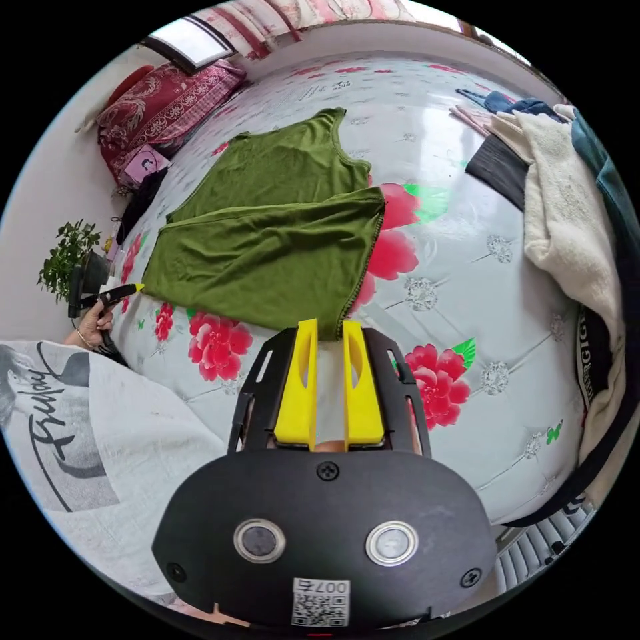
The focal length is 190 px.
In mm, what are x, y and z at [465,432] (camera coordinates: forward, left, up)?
(128, -136, -99)

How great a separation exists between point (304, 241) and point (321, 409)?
0.587ft

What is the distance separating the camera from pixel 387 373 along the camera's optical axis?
8.0 cm

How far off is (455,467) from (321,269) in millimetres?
248

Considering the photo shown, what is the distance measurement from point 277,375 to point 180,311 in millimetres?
290

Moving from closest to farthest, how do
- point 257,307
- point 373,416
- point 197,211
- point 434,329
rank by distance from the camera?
point 373,416, point 434,329, point 257,307, point 197,211

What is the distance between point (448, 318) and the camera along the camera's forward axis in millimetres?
148

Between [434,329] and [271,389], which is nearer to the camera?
[271,389]

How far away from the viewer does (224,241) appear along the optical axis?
0.794 ft

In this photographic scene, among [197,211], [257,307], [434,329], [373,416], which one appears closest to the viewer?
[373,416]

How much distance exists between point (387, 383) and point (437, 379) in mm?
104

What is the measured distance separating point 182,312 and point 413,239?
1.137 ft

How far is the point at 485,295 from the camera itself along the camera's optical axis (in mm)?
138

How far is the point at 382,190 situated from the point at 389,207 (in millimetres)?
31

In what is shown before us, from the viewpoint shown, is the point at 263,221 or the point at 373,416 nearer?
the point at 373,416

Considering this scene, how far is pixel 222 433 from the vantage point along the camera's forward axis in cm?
20.2

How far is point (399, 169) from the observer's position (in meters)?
0.18

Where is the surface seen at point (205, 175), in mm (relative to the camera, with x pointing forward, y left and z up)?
(327, 294, 384)

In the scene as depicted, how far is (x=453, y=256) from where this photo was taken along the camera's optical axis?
5.96 inches

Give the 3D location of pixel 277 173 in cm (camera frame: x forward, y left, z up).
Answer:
(23.3, 7.0, 24.3)

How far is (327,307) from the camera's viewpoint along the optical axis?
0.600ft

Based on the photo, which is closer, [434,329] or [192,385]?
[434,329]

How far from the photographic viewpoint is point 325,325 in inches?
7.10
